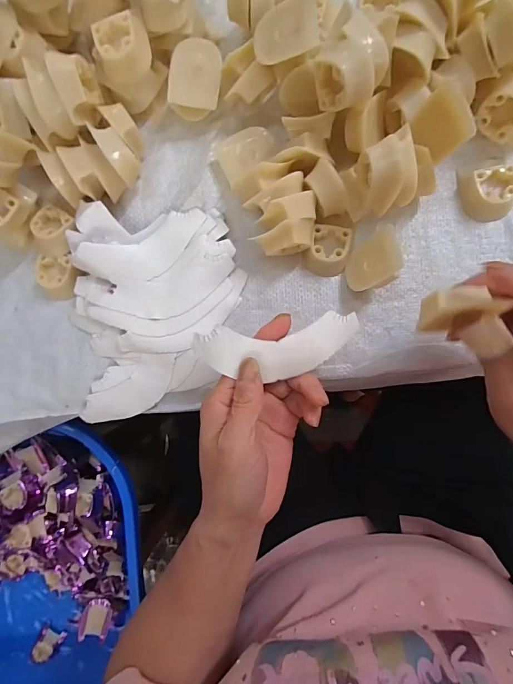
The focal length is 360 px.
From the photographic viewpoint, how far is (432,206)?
0.939 feet

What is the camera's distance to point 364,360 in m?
0.29

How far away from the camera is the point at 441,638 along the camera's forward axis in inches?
8.28

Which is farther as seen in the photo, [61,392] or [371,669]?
[61,392]

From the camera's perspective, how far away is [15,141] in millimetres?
256

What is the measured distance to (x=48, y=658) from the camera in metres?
0.56

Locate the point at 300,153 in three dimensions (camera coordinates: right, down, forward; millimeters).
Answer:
(31, -133, 252)

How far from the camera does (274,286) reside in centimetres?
29.4

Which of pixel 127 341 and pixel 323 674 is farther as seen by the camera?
pixel 127 341

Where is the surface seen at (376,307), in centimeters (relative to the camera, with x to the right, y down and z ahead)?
(9.6, -2.8, 28.6)

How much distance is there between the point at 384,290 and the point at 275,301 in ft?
0.29

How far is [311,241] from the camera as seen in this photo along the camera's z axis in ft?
0.90

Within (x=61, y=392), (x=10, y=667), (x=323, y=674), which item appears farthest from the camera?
(x=10, y=667)

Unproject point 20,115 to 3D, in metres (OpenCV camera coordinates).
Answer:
(-0.175, -0.168, 0.265)

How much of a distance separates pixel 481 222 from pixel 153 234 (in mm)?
263

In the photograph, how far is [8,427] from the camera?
327 millimetres

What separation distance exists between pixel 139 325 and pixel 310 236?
5.97 inches

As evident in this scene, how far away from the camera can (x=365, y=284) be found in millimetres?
270

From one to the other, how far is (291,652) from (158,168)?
36.7 centimetres

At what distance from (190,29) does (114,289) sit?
211 millimetres

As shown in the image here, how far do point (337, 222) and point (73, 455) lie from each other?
416mm

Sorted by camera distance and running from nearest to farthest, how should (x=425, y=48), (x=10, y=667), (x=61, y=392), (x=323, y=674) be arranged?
1. (x=323, y=674)
2. (x=425, y=48)
3. (x=61, y=392)
4. (x=10, y=667)
